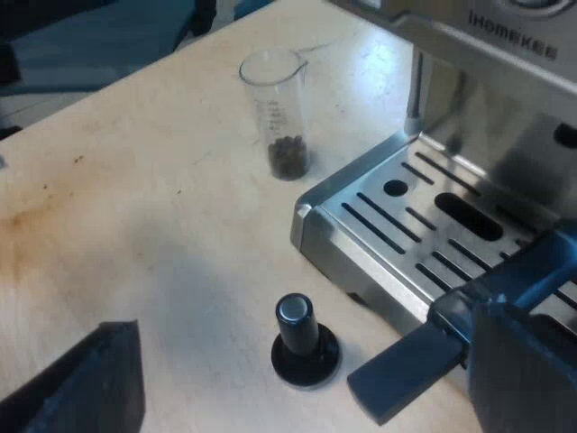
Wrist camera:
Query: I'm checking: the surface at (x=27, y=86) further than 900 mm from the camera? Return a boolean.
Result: true
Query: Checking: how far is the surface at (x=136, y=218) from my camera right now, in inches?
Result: 21 in
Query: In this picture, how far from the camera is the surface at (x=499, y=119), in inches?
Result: 15 in
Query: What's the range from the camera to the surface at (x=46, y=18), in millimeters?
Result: 1363 mm
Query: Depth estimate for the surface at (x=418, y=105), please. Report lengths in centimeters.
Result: 41 cm
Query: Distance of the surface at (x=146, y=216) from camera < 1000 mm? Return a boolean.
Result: true
